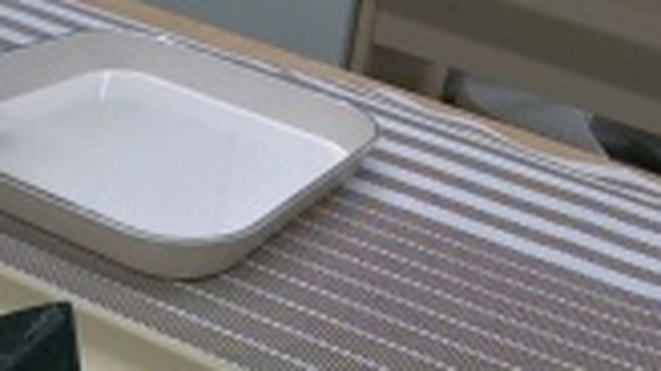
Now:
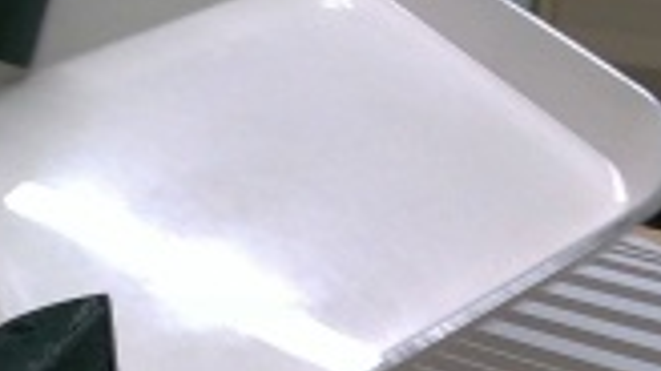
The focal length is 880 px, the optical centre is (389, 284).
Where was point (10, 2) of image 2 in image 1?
moved
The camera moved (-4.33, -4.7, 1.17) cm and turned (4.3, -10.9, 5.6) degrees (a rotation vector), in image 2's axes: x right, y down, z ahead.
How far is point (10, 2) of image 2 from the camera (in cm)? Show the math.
Match in image 1: it moved, so can't triangulate
Depth by eye ≈ 21.8 cm
